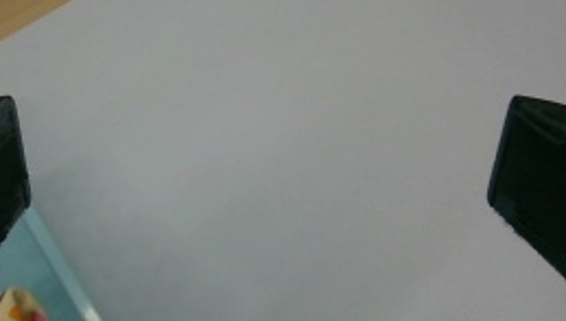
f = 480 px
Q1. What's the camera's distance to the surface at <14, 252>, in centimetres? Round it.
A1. Estimated at 25 cm.

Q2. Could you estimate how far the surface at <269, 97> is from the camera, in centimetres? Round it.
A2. About 31 cm.

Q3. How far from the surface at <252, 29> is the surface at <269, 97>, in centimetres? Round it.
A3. roughly 7 cm

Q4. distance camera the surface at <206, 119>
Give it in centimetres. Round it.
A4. Estimated at 30 cm.

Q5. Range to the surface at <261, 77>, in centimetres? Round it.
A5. I'd say 32 cm.

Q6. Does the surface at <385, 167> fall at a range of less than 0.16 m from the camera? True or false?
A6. False.

